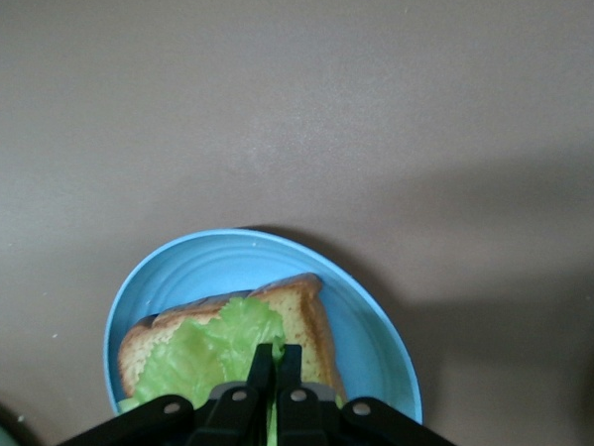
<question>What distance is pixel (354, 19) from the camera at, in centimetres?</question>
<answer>19.9 cm</answer>
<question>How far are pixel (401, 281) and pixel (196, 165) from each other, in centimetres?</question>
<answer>14.2 cm</answer>
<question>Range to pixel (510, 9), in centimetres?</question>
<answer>17.6 cm</answer>
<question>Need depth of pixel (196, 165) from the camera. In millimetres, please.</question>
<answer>241 mm</answer>
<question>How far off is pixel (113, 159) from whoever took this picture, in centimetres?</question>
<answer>26.1 cm</answer>
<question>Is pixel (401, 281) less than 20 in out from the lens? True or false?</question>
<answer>True</answer>
